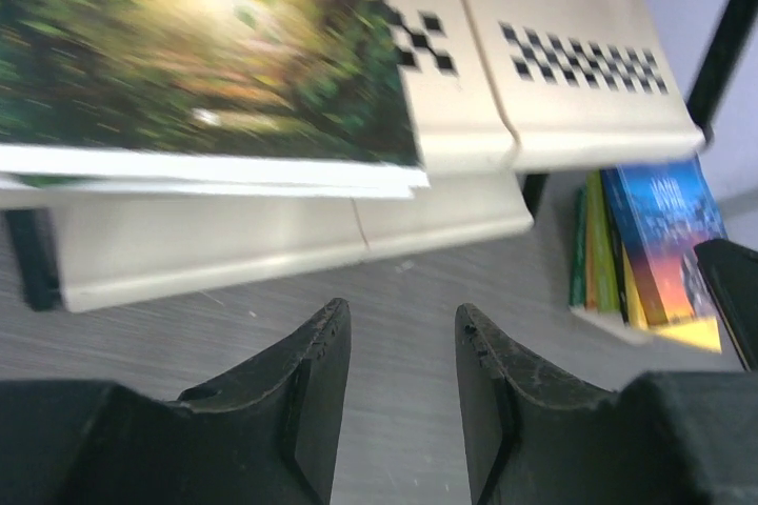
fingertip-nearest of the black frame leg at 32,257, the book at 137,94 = book
